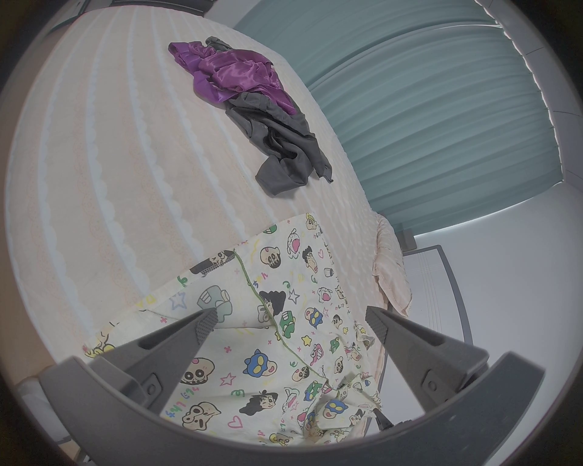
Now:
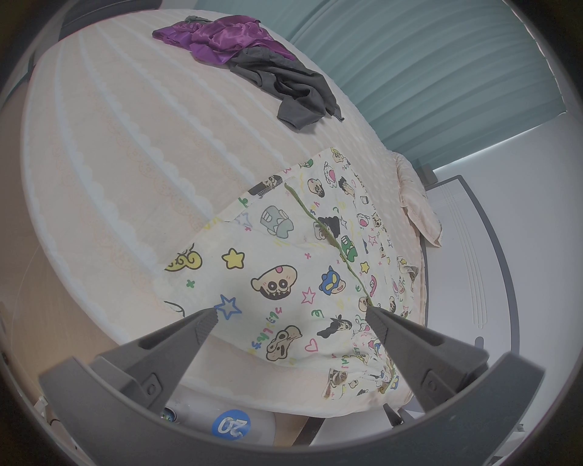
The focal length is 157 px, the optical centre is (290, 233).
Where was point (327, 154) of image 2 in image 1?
[299, 220]
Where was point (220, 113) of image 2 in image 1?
[190, 167]
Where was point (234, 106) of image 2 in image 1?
[209, 159]
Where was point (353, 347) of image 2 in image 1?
[280, 424]
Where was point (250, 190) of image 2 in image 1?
[192, 268]
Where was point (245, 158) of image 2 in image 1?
[199, 228]
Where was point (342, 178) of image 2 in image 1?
[309, 248]
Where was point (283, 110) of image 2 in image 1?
[264, 170]
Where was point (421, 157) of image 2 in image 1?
[405, 221]
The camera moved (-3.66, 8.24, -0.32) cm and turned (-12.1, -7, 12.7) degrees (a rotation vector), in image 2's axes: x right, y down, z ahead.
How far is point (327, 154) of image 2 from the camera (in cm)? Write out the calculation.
Same point in image 1: (299, 220)
Lens distortion: too large to triangulate
Estimated depth ≈ 33.4 cm
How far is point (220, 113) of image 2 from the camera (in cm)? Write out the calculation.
Same point in image 1: (190, 167)
Lens distortion: too large to triangulate
Estimated depth ≈ 19.8 cm
